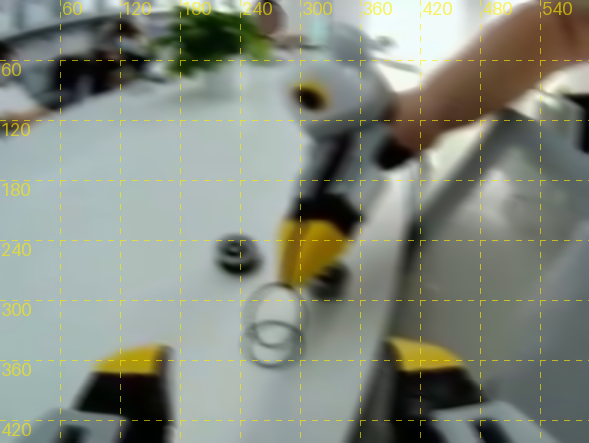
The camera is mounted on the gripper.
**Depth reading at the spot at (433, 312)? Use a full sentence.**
The distance from the camera to the spot at (433, 312) is 26.2 centimetres.

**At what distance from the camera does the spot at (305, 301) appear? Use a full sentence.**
By my estimate, the spot at (305, 301) is 26.2 centimetres from the camera.

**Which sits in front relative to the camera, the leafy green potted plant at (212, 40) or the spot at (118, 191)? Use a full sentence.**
Between the leafy green potted plant at (212, 40) and the spot at (118, 191), the one more in the foreground is the spot at (118, 191).

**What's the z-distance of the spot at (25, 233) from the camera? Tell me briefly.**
The spot at (25, 233) sits 29.3 centimetres from the camera.

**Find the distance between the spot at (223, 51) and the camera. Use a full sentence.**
The spot at (223, 51) has a depth from the camera of 74.0 centimetres.

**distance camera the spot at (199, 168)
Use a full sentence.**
The spot at (199, 168) has a depth from the camera of 45.5 centimetres.

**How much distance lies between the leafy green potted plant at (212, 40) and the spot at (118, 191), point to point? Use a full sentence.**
Going straight from the leafy green potted plant at (212, 40) to the spot at (118, 191) covers 57.5 centimetres.

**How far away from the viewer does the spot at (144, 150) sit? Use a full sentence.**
Seen from the camera, the spot at (144, 150) lies at a depth of 51.2 centimetres.

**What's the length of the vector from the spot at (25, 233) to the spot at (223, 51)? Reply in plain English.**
Straight-line distance, the spot at (25, 233) to the spot at (223, 51): 69.7 centimetres.

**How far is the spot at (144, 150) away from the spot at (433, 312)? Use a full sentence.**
Measured point to point, the spot at (144, 150) and the spot at (433, 312) are 54.0 centimetres apart.

